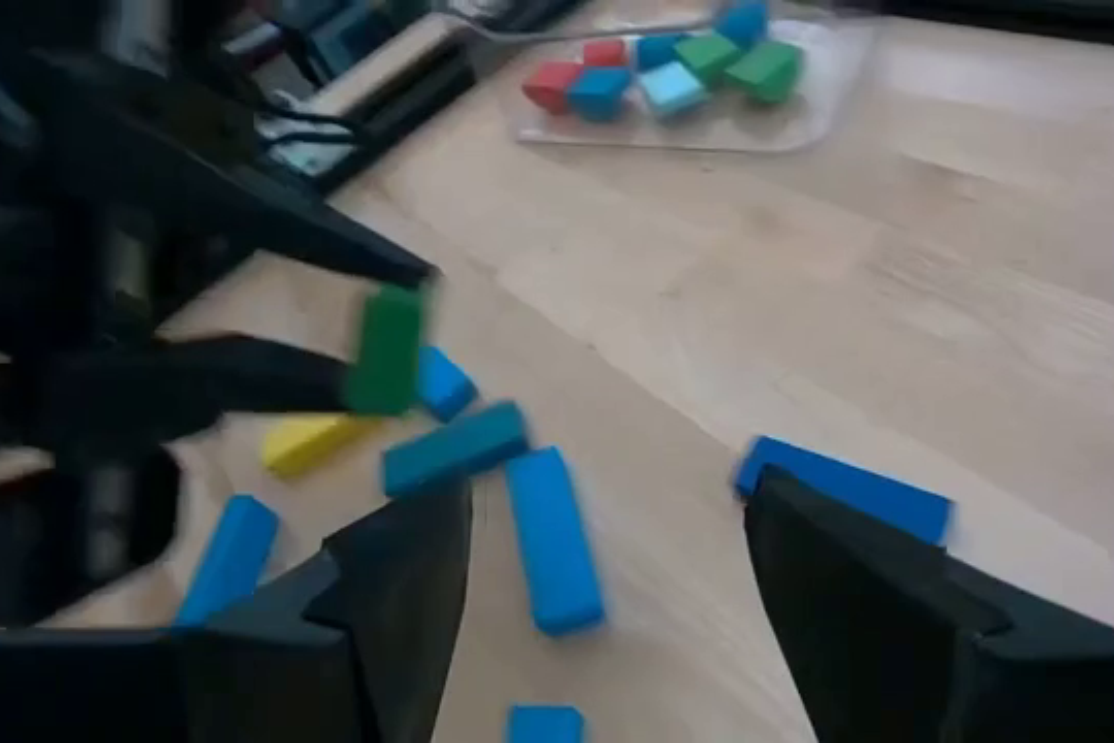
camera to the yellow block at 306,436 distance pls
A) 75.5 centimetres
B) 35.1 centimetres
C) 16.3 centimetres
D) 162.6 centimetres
B
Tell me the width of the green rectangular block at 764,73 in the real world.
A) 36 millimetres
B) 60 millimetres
A
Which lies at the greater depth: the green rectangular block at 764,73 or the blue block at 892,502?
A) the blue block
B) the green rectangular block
B
